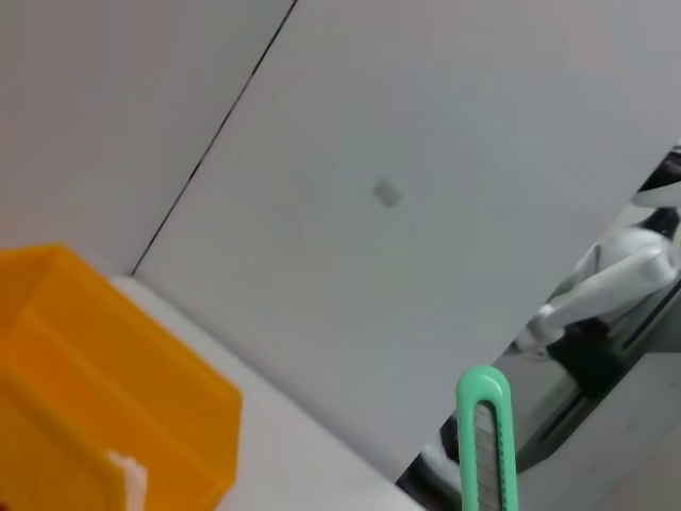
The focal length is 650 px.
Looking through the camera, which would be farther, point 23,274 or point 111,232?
point 111,232

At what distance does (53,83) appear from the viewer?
478 mm

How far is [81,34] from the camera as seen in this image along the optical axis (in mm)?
469

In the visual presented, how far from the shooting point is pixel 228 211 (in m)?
0.764

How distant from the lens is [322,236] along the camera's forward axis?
0.739 metres

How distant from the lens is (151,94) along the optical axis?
23.42 inches

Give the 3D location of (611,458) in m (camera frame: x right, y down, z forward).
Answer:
(0.782, 0.565, 1.845)

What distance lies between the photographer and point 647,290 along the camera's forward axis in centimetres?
168.9

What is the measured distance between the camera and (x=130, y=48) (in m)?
0.528

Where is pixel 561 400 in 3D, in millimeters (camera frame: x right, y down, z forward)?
(677, 425, 1944)

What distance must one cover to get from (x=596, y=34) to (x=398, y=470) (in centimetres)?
51.2

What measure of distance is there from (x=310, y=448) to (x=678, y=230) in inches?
66.01

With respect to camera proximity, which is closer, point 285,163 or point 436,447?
point 285,163

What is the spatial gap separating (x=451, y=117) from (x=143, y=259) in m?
0.406

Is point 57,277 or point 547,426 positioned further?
point 547,426

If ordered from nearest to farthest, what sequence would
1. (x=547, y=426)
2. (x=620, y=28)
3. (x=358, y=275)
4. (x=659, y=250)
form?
(x=620, y=28) → (x=358, y=275) → (x=659, y=250) → (x=547, y=426)

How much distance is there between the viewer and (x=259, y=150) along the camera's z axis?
2.444 feet

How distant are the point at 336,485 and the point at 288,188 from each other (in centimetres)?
32.6

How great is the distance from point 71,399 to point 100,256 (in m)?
0.247

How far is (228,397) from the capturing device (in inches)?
18.38

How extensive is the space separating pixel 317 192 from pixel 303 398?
0.245 metres

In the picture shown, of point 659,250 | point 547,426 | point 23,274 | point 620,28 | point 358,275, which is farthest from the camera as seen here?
point 547,426

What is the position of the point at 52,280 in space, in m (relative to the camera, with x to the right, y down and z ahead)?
(-0.213, 0.017, 0.496)
